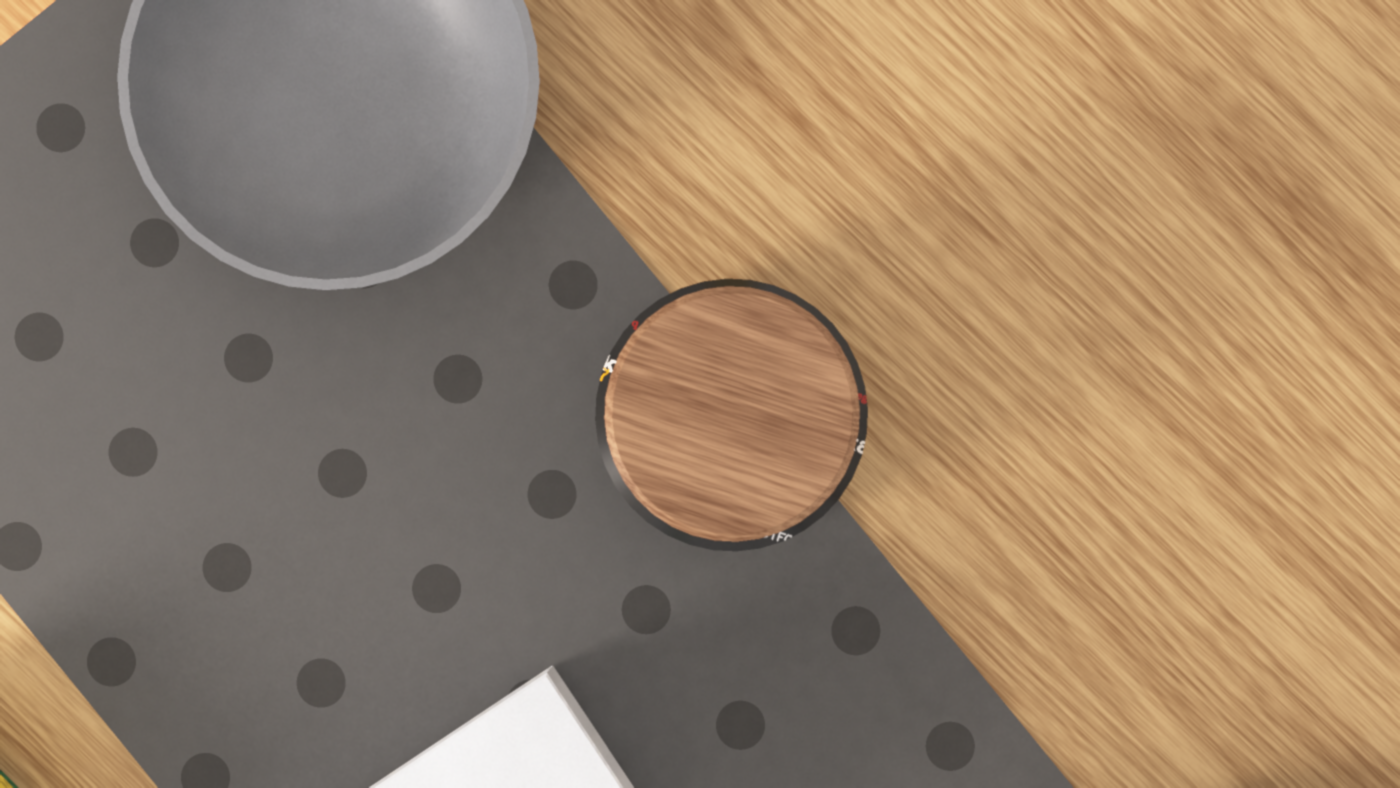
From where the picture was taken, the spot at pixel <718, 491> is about 1.15 m away.
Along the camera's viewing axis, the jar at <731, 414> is 1.15 m out.
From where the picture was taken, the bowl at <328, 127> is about 1.28 m away.
